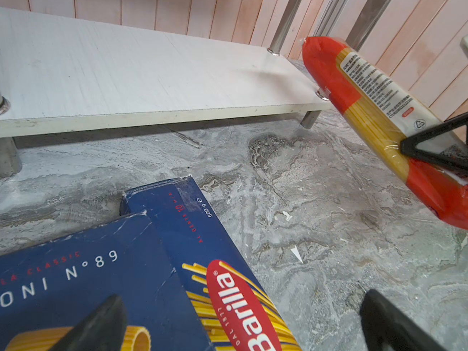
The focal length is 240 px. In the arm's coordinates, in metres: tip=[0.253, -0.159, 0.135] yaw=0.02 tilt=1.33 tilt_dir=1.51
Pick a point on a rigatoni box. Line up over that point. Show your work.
Rigatoni box: pixel (15, 299)
Spot straight below the gripper: (207, 350)
Offset right in the picture ≈ -0.097 m
Offset up in the picture ≈ 0.013 m
Picture right, in the arm's axes = (cos(yaw), sin(yaw)) = (cos(0.02), sin(0.02)) = (1.000, 0.020)
Picture up, in the arm's axes = (-sin(yaw), cos(yaw)) = (-0.020, 1.000)
Move = offset right × picture right + offset up × picture up = -0.097 × (1.000, 0.020) + 0.013 × (-0.020, 1.000) = (-0.097, 0.011) m
Target = tip + move = (0.253, -0.159) + (-0.097, 0.011) = (0.156, -0.148) m
Length of the move = √((-0.097)² + 0.011²) = 0.098 m
Lined up before the move (within 0.02 m)? 0.098 ≥ 0.02, so no
